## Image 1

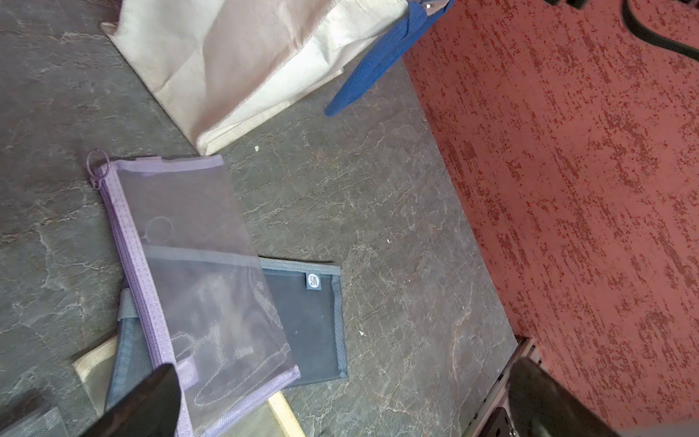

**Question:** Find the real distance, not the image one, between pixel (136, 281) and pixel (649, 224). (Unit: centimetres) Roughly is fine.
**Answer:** 73

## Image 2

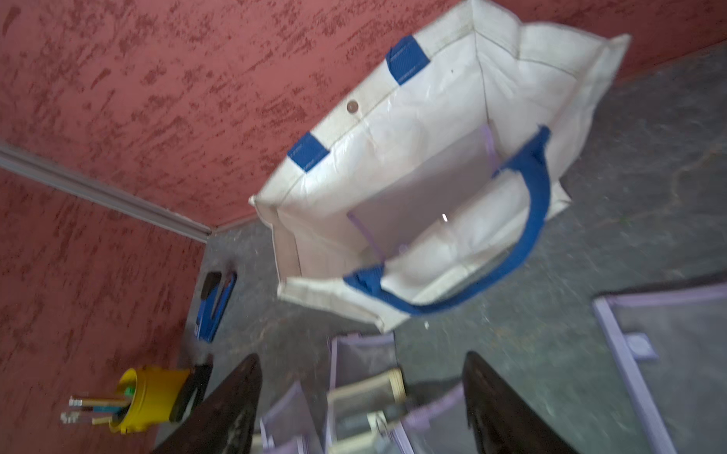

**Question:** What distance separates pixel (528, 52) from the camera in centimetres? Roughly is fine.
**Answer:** 22

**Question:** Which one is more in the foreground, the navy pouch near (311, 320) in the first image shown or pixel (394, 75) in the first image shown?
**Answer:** navy pouch near (311, 320) in the first image shown

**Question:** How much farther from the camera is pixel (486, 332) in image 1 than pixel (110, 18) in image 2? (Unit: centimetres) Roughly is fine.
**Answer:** 32

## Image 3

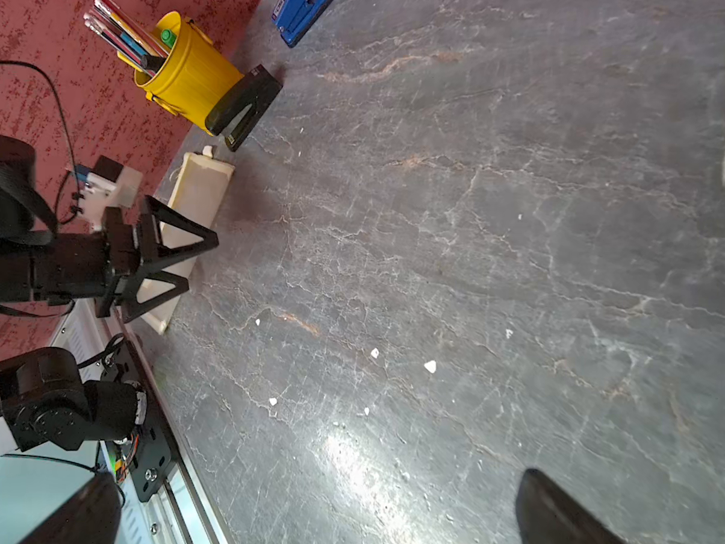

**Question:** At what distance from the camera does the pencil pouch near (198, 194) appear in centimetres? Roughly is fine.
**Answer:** 50

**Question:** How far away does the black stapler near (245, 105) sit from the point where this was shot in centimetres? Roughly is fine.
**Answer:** 49

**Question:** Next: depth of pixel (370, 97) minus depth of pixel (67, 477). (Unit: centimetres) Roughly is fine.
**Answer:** -10

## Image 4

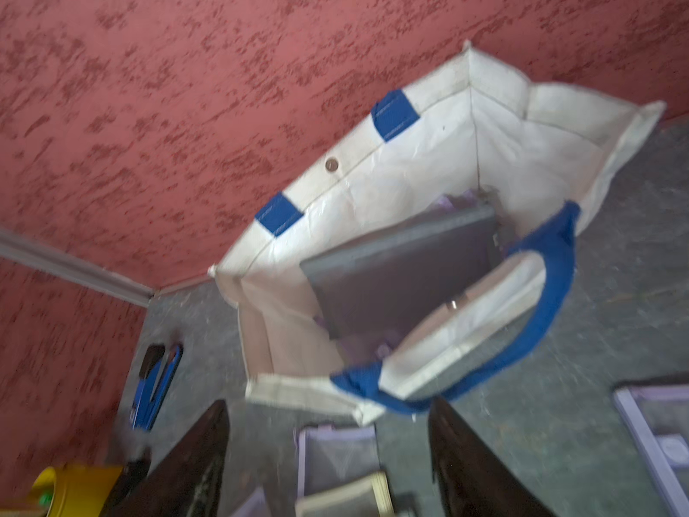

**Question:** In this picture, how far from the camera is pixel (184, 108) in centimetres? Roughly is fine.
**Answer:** 34

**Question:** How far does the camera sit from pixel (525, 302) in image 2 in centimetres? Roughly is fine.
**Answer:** 34

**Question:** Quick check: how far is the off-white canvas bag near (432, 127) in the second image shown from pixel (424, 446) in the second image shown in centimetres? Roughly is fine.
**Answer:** 37

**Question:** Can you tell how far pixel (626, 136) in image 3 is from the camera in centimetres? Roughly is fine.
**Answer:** 29

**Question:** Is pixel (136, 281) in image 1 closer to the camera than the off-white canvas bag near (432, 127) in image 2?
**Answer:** Yes

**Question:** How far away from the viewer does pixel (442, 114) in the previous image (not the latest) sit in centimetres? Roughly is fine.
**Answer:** 37

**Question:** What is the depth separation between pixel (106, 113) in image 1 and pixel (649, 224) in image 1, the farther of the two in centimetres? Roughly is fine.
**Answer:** 27

